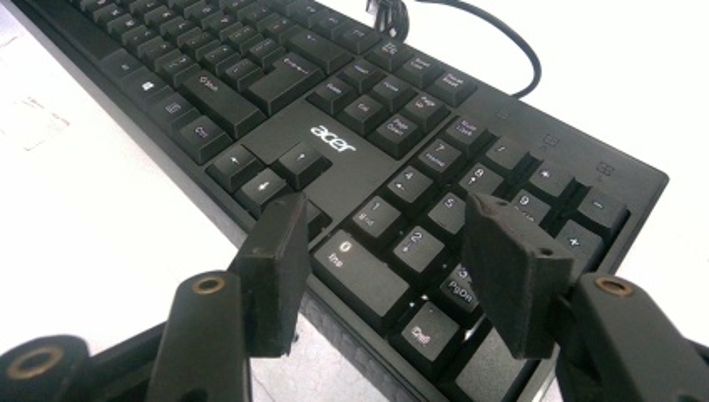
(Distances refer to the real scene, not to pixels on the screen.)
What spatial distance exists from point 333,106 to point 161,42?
11.0 centimetres

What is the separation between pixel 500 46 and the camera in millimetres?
223

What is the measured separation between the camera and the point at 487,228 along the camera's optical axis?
82 millimetres

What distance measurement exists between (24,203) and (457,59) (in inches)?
9.11

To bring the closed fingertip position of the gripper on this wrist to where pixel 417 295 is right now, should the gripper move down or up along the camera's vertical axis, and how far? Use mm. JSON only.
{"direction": "down", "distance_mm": 24}

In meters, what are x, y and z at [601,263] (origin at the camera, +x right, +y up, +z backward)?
(0.083, -0.021, -0.120)

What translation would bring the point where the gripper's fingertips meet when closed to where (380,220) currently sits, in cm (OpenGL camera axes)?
(0.1, 0.0, -1.7)

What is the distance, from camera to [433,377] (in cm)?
10.3

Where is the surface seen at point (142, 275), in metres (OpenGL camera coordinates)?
(-0.082, -0.029, -0.140)

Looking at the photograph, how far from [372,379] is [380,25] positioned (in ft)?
0.678

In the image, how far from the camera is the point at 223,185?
0.473ft

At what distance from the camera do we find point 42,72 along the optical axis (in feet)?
0.711

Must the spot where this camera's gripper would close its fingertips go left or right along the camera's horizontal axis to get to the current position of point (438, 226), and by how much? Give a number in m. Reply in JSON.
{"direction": "right", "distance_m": 0.021}

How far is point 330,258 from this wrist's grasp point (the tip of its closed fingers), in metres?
0.023

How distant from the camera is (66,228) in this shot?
0.153m

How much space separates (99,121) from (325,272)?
0.518ft

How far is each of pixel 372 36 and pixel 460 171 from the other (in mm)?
94

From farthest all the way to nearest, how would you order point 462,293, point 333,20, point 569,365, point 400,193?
point 333,20, point 400,193, point 462,293, point 569,365

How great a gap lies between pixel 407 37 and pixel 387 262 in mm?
164

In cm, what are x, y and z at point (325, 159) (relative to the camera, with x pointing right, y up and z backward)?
(-1.2, 1.7, -14.9)

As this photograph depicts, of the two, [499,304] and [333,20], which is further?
[333,20]

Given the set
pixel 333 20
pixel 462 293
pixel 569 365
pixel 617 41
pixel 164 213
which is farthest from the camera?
pixel 617 41

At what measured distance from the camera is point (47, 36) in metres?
0.216

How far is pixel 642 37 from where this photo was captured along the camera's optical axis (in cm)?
22.8

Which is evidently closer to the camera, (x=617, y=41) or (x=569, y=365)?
(x=569, y=365)

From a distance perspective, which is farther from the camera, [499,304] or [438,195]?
[438,195]

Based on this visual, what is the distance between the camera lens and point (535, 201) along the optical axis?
0.430 ft
